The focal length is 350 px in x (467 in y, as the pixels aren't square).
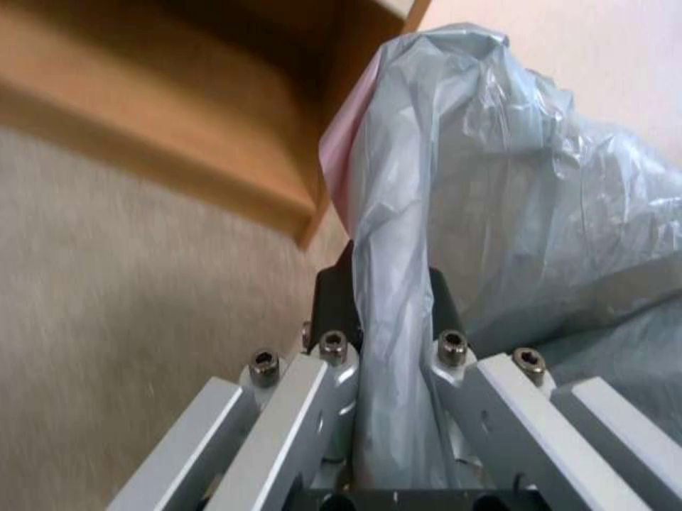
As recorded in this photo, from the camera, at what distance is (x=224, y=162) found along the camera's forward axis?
409mm

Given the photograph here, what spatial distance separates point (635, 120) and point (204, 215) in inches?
36.80

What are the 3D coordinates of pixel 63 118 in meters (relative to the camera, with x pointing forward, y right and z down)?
(0.371, -0.299, -0.111)

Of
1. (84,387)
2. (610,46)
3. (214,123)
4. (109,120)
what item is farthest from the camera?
(610,46)

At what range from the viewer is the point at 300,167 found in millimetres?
465

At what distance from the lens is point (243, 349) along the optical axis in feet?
1.311

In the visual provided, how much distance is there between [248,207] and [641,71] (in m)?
0.819

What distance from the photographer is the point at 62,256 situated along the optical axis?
350 millimetres

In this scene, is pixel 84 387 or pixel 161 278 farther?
pixel 161 278

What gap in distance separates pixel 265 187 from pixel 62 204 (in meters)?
0.216

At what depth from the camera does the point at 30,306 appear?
32.0 centimetres

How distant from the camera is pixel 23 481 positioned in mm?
269

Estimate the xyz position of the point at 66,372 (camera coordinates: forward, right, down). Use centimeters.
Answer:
(31.2, -24.9, 7.9)

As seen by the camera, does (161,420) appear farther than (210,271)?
No

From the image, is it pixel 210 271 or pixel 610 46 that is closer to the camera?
pixel 210 271

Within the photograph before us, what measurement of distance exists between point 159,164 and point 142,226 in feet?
0.194

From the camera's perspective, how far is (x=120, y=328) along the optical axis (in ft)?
1.142

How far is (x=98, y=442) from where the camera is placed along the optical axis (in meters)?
0.300

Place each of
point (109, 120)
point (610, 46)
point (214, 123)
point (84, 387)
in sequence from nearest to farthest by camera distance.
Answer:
point (84, 387), point (109, 120), point (214, 123), point (610, 46)

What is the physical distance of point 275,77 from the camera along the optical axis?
524mm

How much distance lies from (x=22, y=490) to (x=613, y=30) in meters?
0.975

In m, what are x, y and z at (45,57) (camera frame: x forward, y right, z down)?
(0.355, -0.305, -0.154)

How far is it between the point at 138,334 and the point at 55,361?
0.223ft
